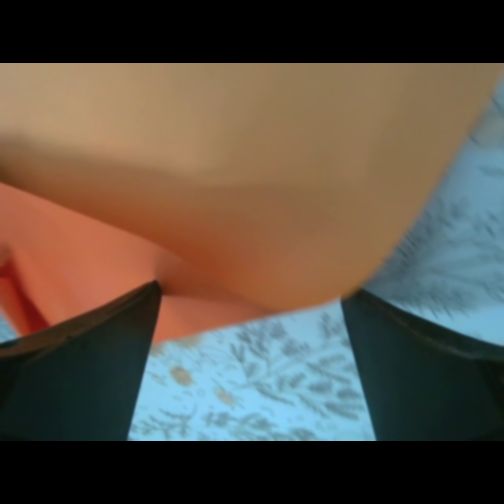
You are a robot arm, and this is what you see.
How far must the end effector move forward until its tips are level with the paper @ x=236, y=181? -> 3.5 cm
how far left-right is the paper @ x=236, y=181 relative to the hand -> left by 0.6 cm
